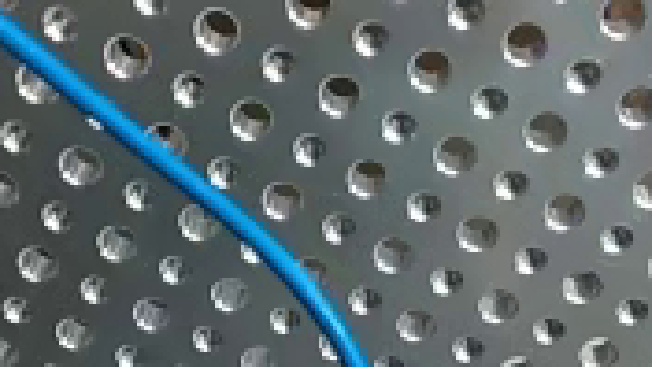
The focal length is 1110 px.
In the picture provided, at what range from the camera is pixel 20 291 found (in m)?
0.266

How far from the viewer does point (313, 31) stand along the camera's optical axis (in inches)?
9.21

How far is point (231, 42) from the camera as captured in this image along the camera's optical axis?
0.792ft

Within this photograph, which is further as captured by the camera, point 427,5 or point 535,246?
point 535,246

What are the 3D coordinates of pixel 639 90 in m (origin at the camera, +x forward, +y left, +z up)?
(0.237, -0.066, 0.020)

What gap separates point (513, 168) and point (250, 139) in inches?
2.27

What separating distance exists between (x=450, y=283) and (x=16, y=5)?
0.365 feet

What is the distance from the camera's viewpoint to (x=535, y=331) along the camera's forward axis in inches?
10.35

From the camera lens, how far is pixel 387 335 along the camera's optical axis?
265 mm

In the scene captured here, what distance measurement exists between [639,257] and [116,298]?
122 millimetres

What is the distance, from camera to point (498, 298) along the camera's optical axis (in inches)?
10.29

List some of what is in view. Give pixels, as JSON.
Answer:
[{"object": "blue cable", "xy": [168, 164]}]

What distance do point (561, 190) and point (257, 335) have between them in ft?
0.263

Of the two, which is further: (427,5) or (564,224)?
(564,224)

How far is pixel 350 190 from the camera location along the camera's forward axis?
0.249 meters

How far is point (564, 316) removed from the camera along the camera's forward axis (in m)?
0.259

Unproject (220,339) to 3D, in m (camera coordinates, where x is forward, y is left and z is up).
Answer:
(0.270, 0.026, -0.038)

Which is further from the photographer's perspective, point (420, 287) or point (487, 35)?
point (420, 287)
